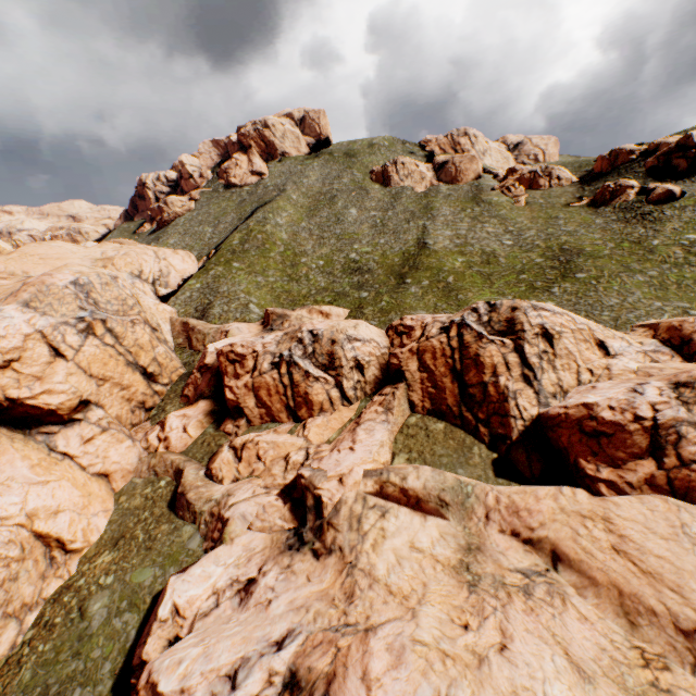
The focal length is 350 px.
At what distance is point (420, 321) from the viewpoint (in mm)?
34500

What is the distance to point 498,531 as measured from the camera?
64.8ft

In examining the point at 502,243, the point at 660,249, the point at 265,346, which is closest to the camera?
the point at 265,346

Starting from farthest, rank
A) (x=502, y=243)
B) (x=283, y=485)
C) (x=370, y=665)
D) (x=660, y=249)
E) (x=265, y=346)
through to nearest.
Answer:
1. (x=502, y=243)
2. (x=660, y=249)
3. (x=265, y=346)
4. (x=283, y=485)
5. (x=370, y=665)

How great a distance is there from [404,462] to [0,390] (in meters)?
31.7

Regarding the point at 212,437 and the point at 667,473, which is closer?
the point at 667,473

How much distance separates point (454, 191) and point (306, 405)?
59.8 m

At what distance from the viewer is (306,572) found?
1870 centimetres

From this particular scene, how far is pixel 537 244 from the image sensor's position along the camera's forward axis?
5134 cm

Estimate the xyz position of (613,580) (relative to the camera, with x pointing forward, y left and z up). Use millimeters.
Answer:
(15719, -12010, -10487)

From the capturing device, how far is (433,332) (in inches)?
1246

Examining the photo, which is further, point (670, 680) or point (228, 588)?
point (228, 588)

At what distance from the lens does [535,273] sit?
44844 mm

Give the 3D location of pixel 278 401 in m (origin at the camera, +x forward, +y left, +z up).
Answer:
(32.59, 6.47, -5.04)

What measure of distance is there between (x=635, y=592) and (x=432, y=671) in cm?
1036

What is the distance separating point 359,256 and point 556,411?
4406 centimetres

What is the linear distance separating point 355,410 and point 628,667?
22.2 metres

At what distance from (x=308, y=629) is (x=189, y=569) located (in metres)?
10.2

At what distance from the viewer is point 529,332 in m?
27.6

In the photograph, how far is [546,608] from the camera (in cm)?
1510

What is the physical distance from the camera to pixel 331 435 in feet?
98.6

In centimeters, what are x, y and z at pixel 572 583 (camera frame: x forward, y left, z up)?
(1652, -1066, -1117)

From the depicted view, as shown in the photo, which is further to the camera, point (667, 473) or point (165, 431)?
point (165, 431)
